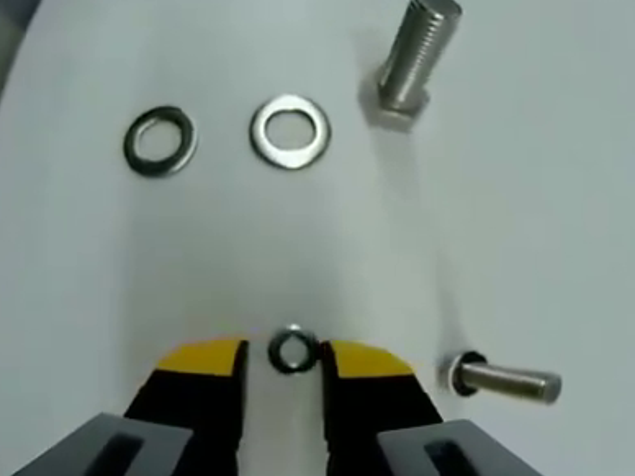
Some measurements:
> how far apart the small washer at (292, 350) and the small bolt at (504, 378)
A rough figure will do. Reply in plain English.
Taking depth into account, the small washer at (292, 350) and the small bolt at (504, 378) are 8 centimetres apart.
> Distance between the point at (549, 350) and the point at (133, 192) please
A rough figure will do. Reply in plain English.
distance from the point at (549, 350) to the point at (133, 192) is roughly 21 centimetres
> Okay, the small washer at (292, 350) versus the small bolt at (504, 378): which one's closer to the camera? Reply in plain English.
From the camera's viewpoint, the closer of the small washer at (292, 350) and the small bolt at (504, 378) is the small bolt.
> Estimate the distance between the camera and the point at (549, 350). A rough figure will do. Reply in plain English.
The point at (549, 350) is at a depth of 14 centimetres.
